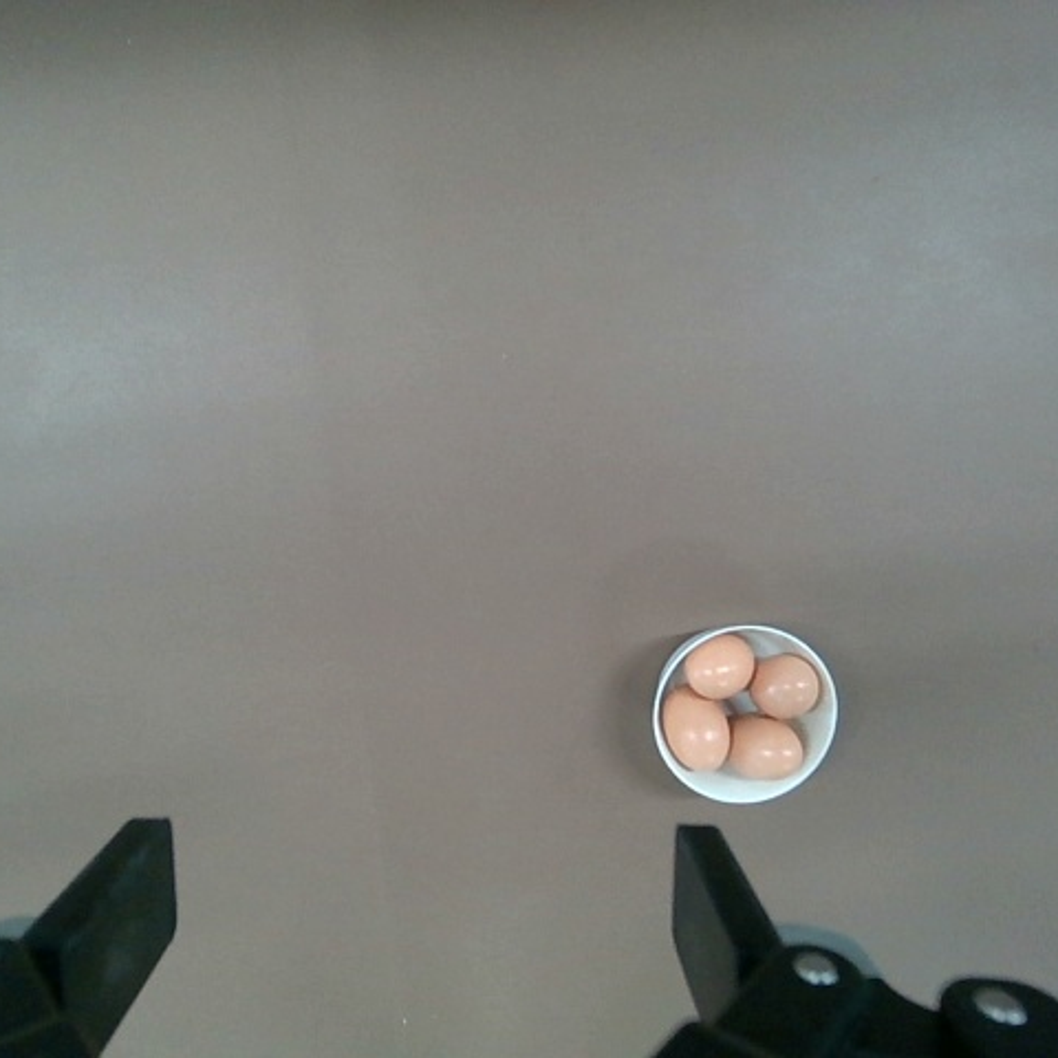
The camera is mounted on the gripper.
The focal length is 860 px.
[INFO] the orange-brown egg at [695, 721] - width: 1.6 inches.
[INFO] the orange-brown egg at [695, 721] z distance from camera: 21.4 inches.
